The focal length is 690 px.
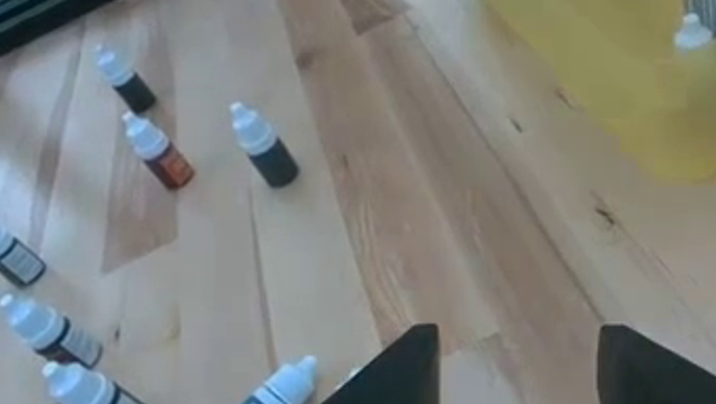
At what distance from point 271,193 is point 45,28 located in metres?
0.452

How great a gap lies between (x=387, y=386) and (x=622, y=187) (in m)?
0.217

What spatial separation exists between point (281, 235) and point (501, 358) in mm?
140

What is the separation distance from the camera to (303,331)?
0.292 meters

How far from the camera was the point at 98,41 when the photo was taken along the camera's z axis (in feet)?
2.103

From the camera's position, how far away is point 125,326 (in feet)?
1.130

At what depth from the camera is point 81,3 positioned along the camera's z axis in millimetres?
703

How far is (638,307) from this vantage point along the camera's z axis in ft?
0.753

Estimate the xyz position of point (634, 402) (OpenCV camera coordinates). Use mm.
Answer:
(35, 26, 83)

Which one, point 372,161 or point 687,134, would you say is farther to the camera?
point 372,161

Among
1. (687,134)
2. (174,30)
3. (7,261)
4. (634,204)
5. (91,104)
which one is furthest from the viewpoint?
(174,30)

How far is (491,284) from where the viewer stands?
265 millimetres

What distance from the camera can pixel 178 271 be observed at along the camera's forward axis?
357 mm

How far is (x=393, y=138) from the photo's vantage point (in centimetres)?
36.0

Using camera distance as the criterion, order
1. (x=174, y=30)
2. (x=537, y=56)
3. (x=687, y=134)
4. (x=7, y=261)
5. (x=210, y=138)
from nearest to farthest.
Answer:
1. (x=687, y=134)
2. (x=537, y=56)
3. (x=7, y=261)
4. (x=210, y=138)
5. (x=174, y=30)

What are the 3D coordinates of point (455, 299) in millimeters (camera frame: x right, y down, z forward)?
(39, 38, 268)

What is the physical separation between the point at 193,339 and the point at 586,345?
0.176 m

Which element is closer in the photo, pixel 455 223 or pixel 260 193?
pixel 455 223

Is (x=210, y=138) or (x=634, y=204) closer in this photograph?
(x=634, y=204)

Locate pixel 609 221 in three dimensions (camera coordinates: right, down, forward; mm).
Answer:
(99, 7, 261)

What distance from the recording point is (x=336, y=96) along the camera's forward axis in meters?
0.412

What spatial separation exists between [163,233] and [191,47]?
21.1cm

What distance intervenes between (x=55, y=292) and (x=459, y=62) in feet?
0.822
